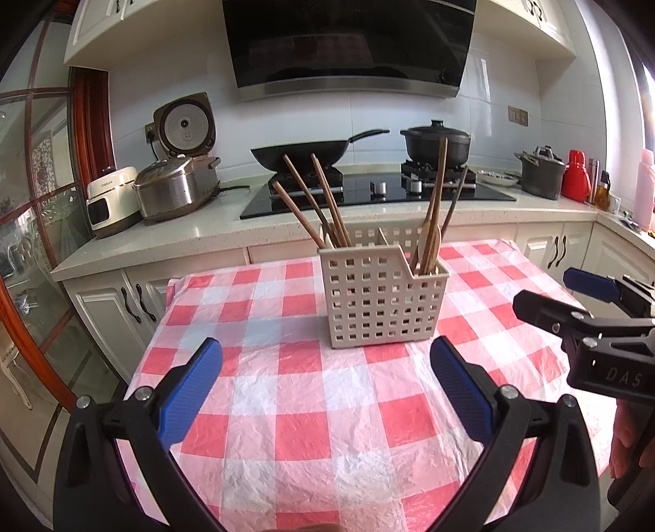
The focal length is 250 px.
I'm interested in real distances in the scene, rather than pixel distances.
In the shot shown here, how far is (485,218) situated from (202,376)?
0.657 metres

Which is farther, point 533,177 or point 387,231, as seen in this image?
point 533,177

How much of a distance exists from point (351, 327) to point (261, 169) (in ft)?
2.960

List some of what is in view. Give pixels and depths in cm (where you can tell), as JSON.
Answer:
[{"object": "beige perforated utensil basket", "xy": [381, 303], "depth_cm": 28.8}, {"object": "red-and-white checked tablecloth", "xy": [328, 418], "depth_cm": 23.8}, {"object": "grey pot", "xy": [540, 174]}, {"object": "black pot", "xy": [436, 143]}, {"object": "red flask", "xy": [575, 176]}, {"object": "wok", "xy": [303, 156], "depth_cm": 64.4}]

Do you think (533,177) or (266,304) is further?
(533,177)

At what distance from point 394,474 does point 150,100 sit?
1.422 metres

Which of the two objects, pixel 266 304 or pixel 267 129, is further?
pixel 267 129

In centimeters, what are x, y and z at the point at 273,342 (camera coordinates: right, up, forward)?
(-7.6, -10.4, 34.8)

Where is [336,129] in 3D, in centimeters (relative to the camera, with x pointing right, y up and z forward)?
(4.1, 58.4, 94.3)

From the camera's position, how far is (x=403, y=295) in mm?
281

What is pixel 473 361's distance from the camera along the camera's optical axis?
0.275 metres

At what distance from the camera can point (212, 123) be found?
0.788 m

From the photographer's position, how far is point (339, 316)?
30.0cm

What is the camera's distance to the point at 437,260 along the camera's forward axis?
296 mm

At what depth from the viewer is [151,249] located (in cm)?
49.7

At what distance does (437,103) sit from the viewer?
0.898 meters

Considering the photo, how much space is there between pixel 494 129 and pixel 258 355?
144.4 cm

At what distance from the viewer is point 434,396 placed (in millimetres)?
244
